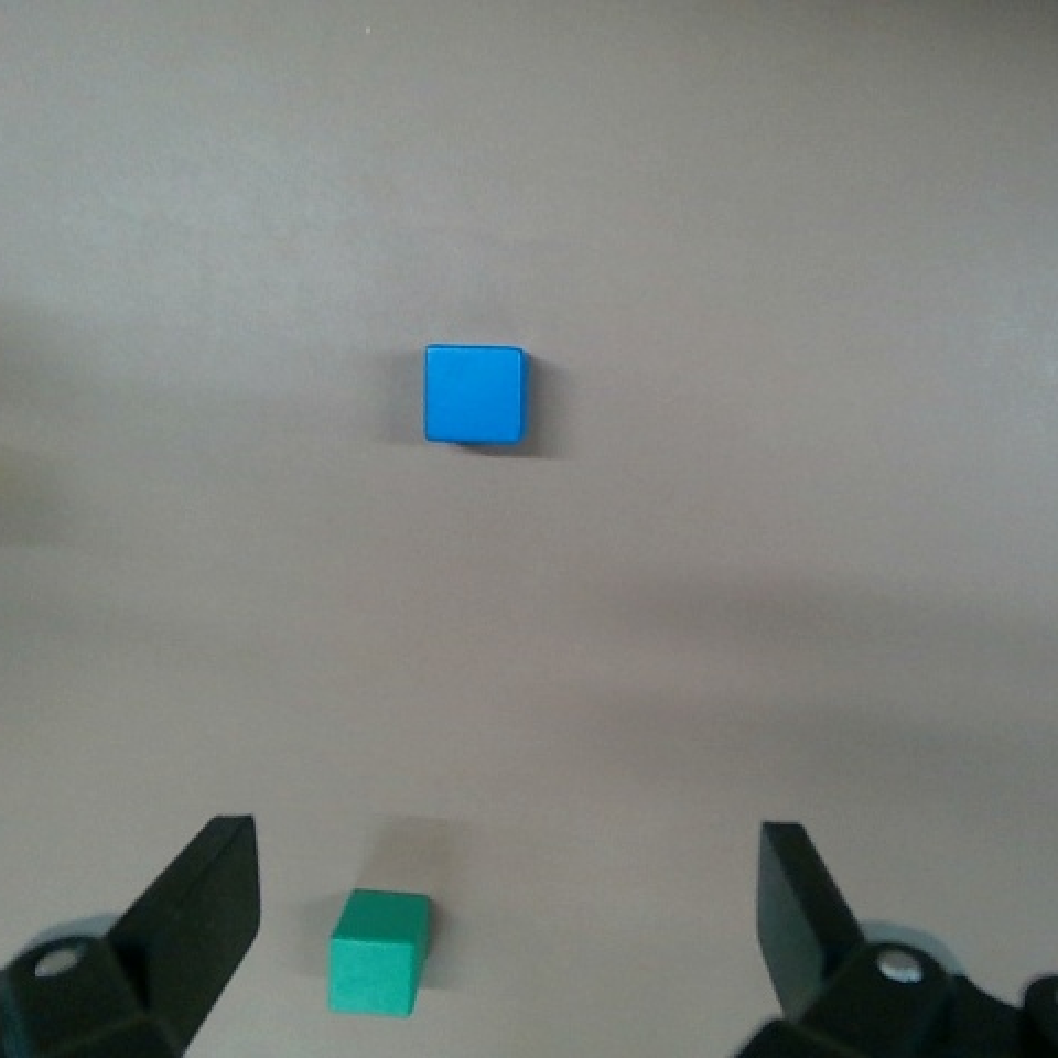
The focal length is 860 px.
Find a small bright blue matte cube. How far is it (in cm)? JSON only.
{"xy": [477, 384], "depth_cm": 43.3}
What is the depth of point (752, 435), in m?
0.487
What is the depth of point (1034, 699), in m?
0.511
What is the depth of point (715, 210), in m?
0.467
